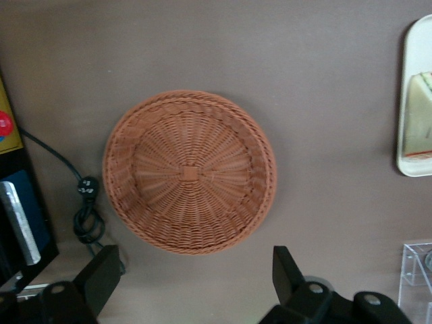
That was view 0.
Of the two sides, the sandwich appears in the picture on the right.
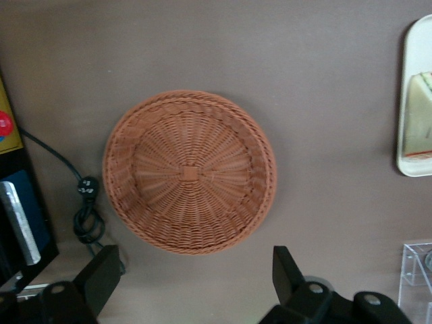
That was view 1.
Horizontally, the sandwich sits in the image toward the right.
